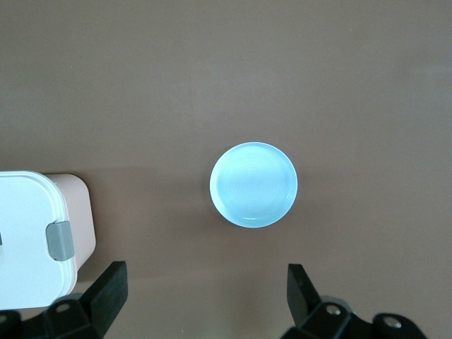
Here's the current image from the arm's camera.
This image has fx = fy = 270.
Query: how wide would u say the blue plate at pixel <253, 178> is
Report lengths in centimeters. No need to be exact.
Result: around 18 cm
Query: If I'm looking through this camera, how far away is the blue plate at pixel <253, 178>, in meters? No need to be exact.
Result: around 0.59 m
